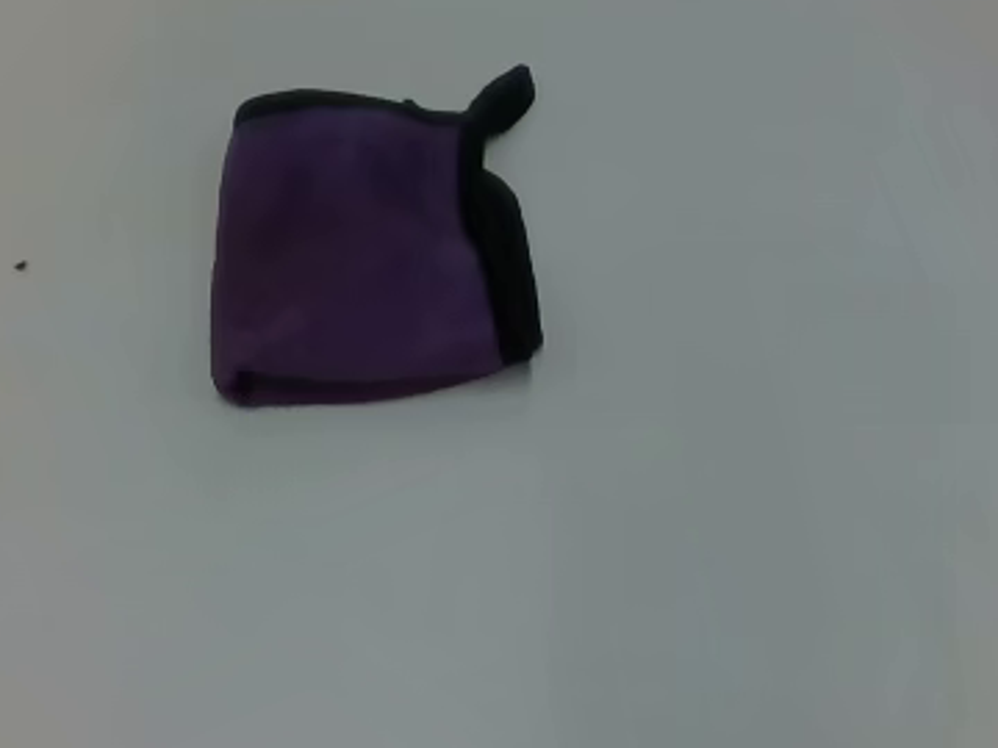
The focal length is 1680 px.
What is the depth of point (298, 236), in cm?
57.9
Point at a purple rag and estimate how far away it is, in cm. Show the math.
Location: (372, 250)
Endpoints: (218, 242), (523, 232)
Size in pixels = √((523 − 218)² + (242 − 232)²) = 305 px
Actual size ≈ 10.6 cm
Depth = focal length × actual size ÷ size in pixels = 1680 × 10.6 ÷ 305 = 58.4 cm
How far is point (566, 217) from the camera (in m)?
0.608
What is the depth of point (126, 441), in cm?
55.5
